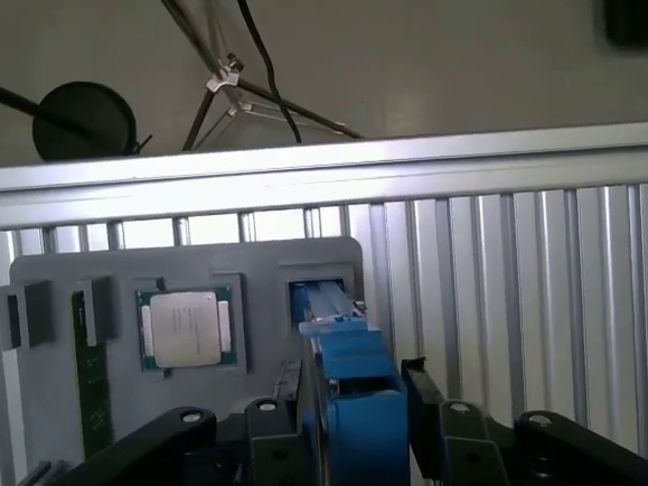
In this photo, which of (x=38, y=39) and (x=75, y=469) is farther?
(x=38, y=39)

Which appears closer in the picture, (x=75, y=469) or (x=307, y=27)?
(x=75, y=469)

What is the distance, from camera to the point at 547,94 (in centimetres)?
109.2

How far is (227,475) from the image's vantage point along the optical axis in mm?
102

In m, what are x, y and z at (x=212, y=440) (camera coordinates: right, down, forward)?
(-0.027, 0.047, 0.105)

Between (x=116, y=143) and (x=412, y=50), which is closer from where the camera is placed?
(x=116, y=143)

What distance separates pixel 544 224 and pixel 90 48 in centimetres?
111.8

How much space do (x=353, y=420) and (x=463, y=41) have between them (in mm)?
1157

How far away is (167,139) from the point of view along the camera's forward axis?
1.04 metres

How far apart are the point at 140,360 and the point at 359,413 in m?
0.18

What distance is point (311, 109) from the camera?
1.06 m

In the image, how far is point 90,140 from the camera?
990 mm

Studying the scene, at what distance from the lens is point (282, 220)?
0.27 m

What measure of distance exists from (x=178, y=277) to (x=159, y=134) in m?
0.89

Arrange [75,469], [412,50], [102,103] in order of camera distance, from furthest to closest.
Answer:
1. [412,50]
2. [102,103]
3. [75,469]

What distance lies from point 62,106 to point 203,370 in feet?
3.20

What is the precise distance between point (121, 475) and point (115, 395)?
0.20 m

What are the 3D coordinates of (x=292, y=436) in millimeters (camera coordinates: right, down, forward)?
(-7, 42, 96)

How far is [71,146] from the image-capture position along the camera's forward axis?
0.99 m

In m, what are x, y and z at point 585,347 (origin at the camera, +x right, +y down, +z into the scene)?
(0.164, 0.066, 0.279)

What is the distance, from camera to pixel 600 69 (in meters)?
1.10

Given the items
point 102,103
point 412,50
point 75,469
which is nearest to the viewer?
point 75,469

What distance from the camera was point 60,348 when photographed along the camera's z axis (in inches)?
9.89
